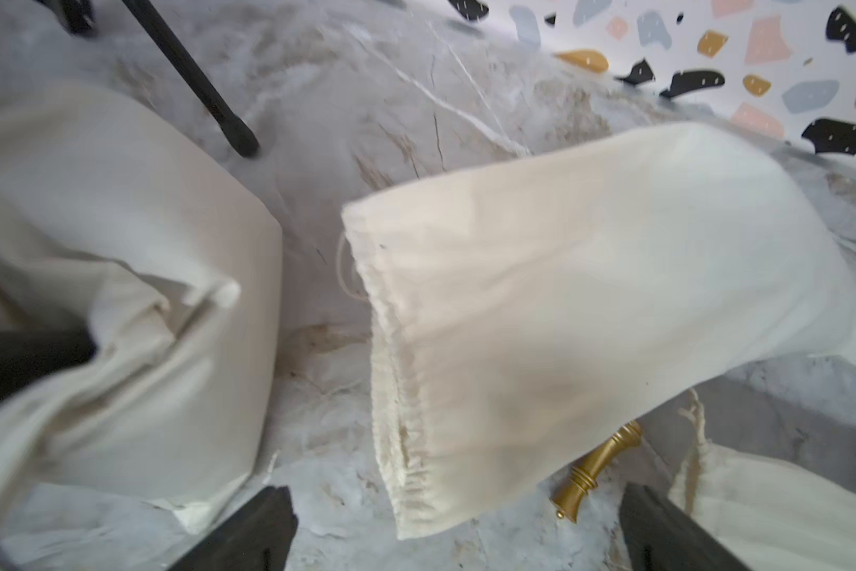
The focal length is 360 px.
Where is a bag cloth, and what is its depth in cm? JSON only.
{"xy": [575, 279], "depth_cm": 18.5}
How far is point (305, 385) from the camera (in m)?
0.226
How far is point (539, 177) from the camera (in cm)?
16.7
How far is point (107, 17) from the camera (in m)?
0.315
